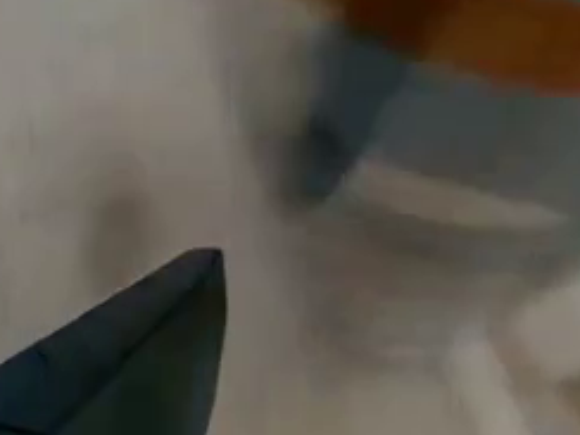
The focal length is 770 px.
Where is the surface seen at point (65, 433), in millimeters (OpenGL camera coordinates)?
(-18, -17, -64)

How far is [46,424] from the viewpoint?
0.063m

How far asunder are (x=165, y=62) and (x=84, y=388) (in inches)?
5.07

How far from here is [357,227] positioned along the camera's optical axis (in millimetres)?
174

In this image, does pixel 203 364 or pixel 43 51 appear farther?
pixel 43 51

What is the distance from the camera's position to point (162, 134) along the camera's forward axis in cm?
18.1

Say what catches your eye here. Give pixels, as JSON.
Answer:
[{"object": "blurred can", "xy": [538, 27]}]

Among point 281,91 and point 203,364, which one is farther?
point 281,91

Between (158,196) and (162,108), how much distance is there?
22mm

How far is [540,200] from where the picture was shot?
0.571 feet

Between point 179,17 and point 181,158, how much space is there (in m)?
0.037

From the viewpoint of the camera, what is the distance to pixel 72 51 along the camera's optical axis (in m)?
0.188

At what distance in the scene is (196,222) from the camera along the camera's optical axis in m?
0.175

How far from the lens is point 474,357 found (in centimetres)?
16.5

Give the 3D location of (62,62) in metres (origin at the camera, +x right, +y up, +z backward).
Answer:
(-0.054, 0.037, -0.187)

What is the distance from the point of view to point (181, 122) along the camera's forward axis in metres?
0.182

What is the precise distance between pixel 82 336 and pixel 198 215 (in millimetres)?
97

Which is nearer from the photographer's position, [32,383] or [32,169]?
[32,383]
